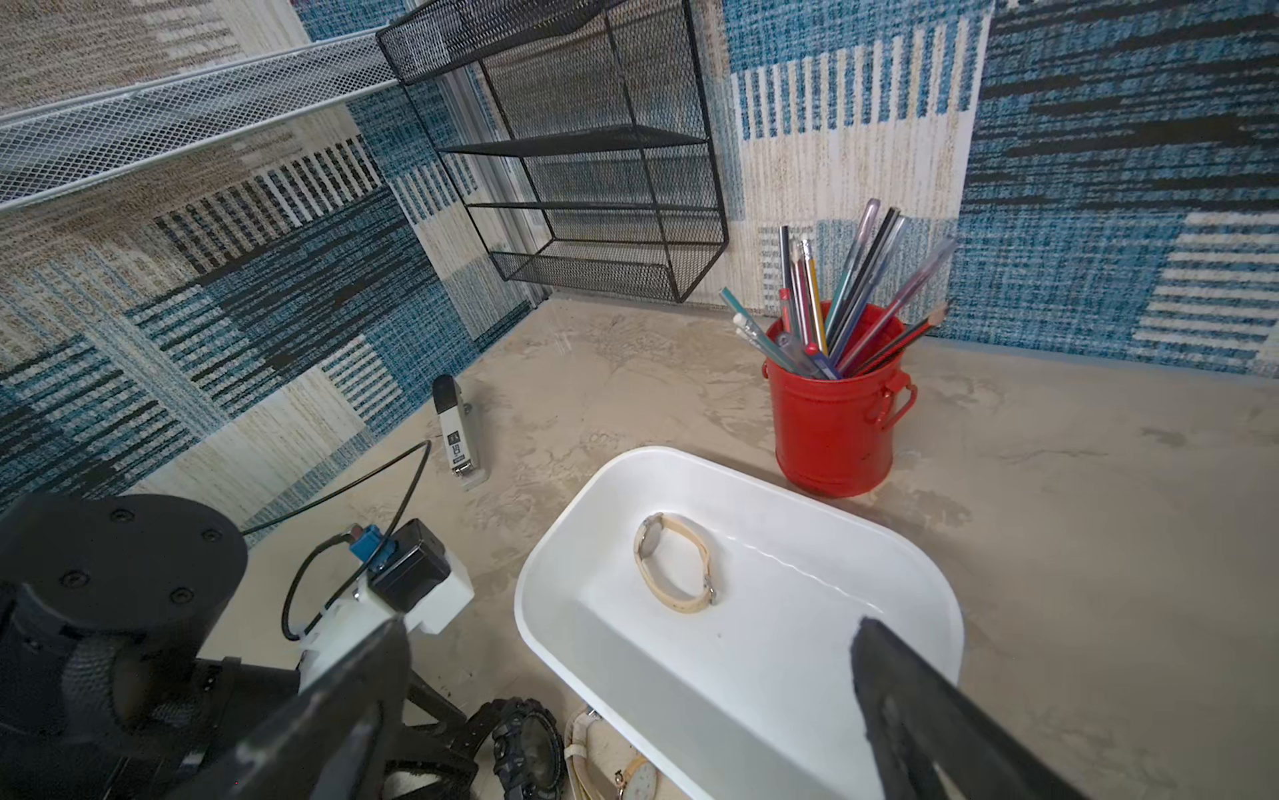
Input: The white-strapped watch @ (659, 521) — how wide is it in reality (centimetres)?
Output: 5.5cm
Input: Can you estimate how long the white-strapped watch @ (659, 521) is (centimetres)?
Output: 8.1cm
Input: Estimate the camera's range to the white-strapped watch @ (659, 521). Report lengths in centimetres.
Output: 38.6cm
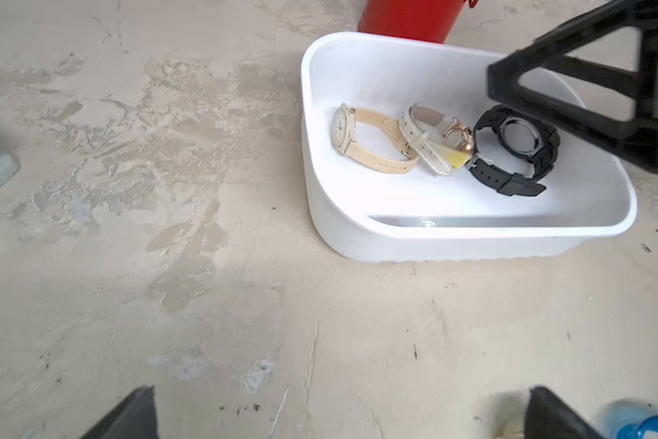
Input: Can you estimate how long the beige watch @ (347, 115) is (centimetres)?
Output: 7.8cm
Input: Estimate the camera's range to the black watch @ (528, 136). Report lengths in centimetres.
Output: 34.2cm
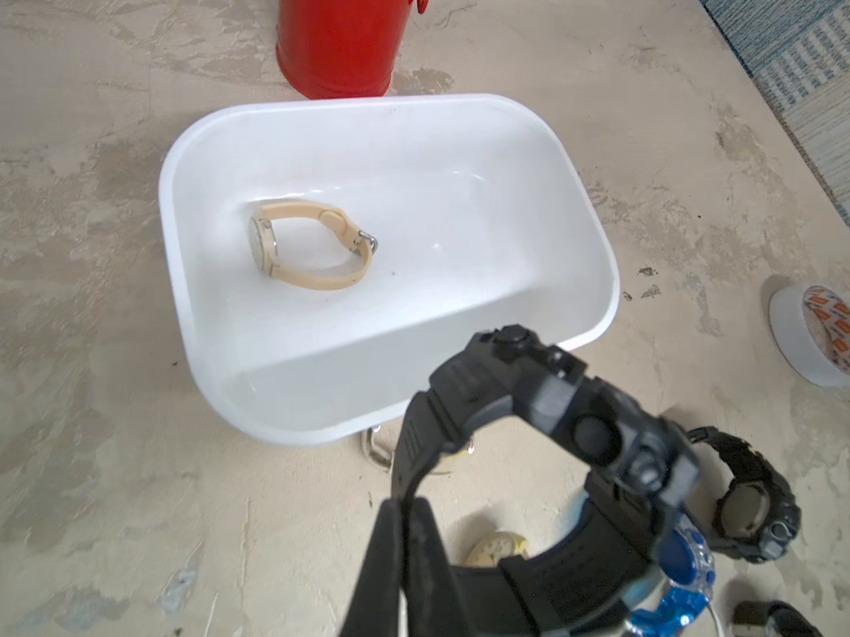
Input: Estimate the camera's range to the black watch @ (757, 520). Report lengths in centimetres.
Output: 24.1cm
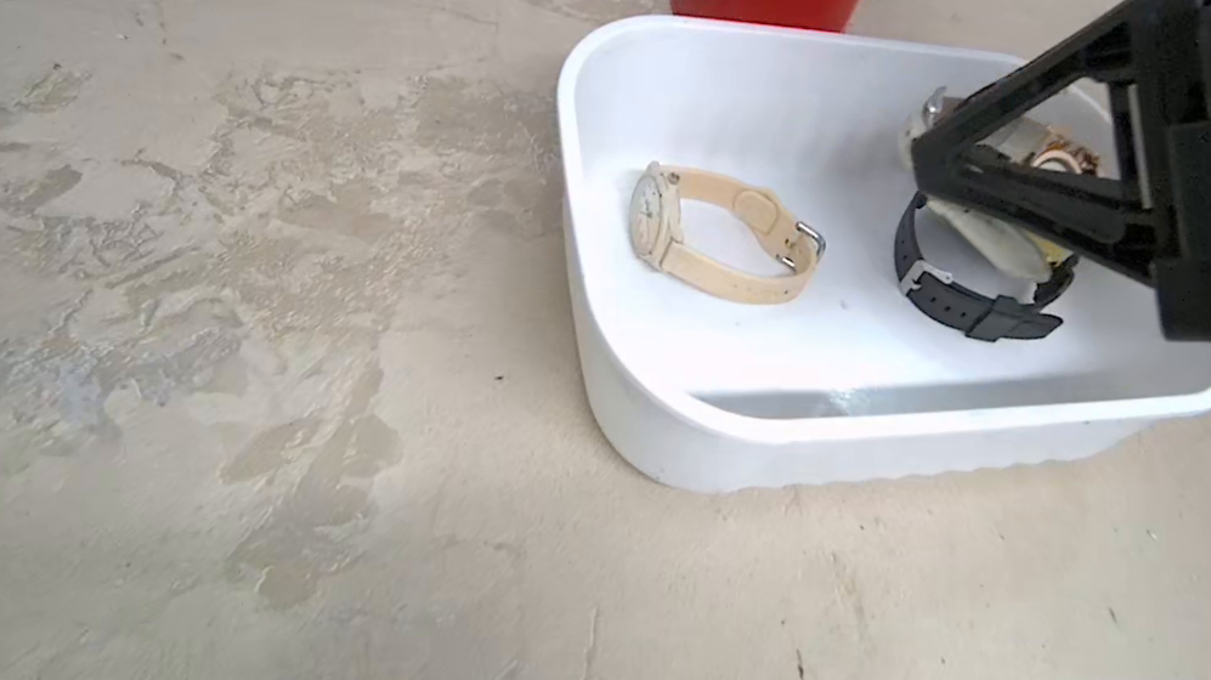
Input: Estimate the camera's range to the beige watch @ (665, 187). Report lengths in centimetres.
Output: 30.0cm
